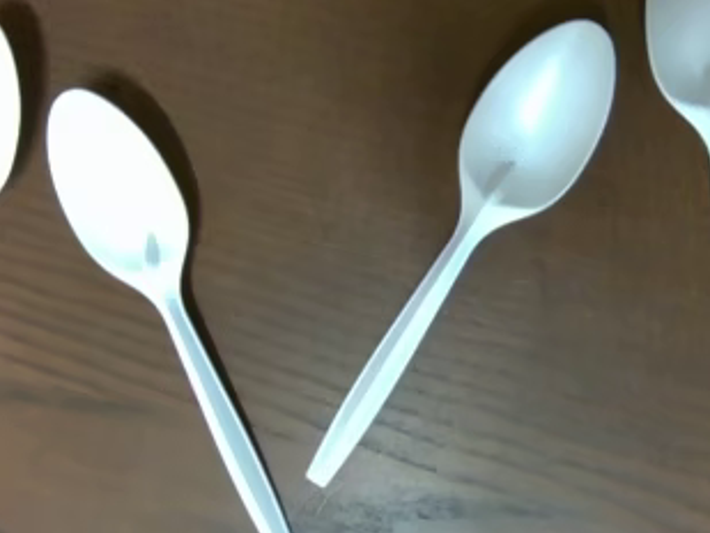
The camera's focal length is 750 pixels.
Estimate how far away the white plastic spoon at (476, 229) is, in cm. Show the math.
True span ≈ 15.8 cm
Endpoints: (341, 466), (594, 23)
Span in the image = sqrt((594 - 341)^2 + (466 - 23)^2) = 510 px
Distance = focal length * true span / span in the image = 750 * 15.8 / 510 = 23.2 cm
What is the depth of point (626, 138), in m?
0.230
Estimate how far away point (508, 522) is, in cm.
25.3
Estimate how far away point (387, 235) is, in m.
0.240
